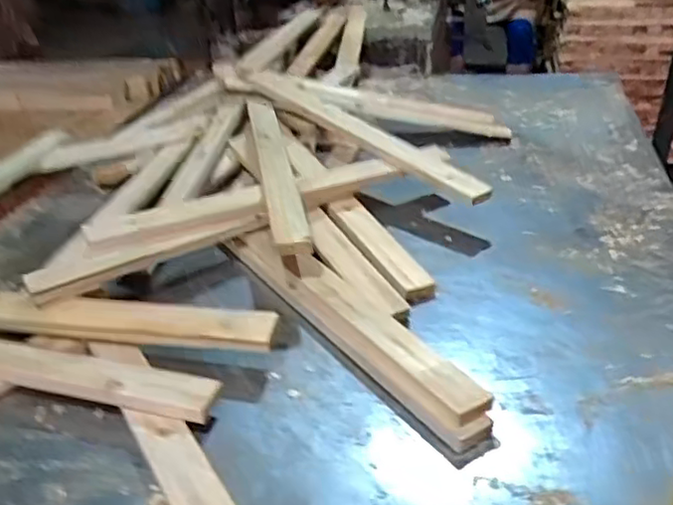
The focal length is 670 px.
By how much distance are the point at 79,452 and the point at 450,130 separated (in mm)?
817

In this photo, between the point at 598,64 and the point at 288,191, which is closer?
the point at 288,191

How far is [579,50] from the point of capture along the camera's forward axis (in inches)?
93.41

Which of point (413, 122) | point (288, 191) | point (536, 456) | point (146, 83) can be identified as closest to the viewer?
point (536, 456)

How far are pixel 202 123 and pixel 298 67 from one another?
1.709 ft

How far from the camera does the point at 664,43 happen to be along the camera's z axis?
230.8 centimetres

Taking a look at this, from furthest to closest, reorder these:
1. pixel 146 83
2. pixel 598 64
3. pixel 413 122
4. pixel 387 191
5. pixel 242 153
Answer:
pixel 598 64
pixel 146 83
pixel 413 122
pixel 242 153
pixel 387 191

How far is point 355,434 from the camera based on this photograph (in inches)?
22.69

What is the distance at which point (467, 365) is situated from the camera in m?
0.63

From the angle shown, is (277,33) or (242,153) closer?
(242,153)

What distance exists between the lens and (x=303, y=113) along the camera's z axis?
1089 millimetres

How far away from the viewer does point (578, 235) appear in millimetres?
851

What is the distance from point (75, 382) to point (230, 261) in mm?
287

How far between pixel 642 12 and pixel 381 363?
2139mm

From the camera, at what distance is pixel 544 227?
875mm

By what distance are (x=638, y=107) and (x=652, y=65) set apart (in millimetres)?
149

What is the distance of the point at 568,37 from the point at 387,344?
6.879ft

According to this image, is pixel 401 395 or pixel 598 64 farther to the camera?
pixel 598 64

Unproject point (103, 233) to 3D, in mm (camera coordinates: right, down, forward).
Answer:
(-260, -22, 750)

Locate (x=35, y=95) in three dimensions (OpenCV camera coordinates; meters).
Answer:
(-0.625, -0.325, 1.394)

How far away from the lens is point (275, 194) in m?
0.80

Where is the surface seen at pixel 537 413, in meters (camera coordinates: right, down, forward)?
(0.175, 0.140, 0.587)

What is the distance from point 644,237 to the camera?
0.84 m
